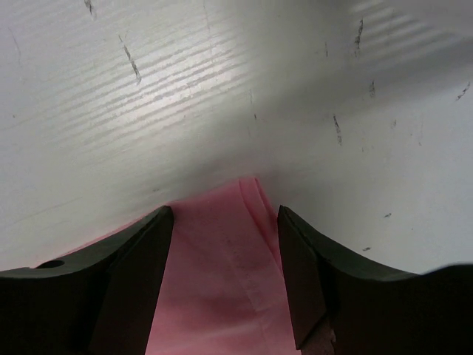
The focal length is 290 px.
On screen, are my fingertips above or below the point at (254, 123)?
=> Below.
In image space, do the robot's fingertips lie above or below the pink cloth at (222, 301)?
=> Above.
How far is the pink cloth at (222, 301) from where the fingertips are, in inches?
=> Around 2.1 inches.
